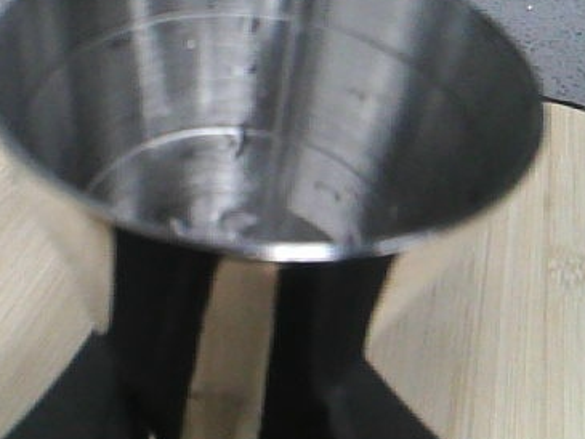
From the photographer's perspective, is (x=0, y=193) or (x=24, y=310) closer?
(x=24, y=310)

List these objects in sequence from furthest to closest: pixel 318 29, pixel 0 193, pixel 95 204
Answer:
pixel 0 193 → pixel 318 29 → pixel 95 204

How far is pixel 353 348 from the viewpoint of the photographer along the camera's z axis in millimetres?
79

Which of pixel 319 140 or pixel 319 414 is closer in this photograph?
pixel 319 414

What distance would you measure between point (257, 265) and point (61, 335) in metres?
0.139

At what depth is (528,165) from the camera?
3.18 inches

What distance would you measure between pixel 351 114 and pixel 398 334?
0.101 meters

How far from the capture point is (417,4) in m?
0.101

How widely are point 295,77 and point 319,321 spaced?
0.186ft

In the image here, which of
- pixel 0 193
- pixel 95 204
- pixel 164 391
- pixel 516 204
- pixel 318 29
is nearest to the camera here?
pixel 95 204

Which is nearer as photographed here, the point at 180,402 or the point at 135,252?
the point at 135,252

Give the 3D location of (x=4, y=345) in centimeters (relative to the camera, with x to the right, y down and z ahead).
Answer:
(-6.7, 2.9, 18.3)

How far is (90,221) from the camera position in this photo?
6.3 centimetres

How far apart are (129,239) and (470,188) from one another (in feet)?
0.148

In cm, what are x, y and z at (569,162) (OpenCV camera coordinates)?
(9.1, -1.9, 27.1)

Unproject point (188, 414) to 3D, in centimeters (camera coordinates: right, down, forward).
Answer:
(-1.1, 2.0, 8.5)

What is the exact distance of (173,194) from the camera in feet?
0.405

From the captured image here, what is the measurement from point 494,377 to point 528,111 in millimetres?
129

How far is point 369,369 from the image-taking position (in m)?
0.093

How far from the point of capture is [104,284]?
2.77 inches

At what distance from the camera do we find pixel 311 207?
127 millimetres

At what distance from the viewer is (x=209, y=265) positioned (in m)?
0.062

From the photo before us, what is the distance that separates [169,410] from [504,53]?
5.4 cm
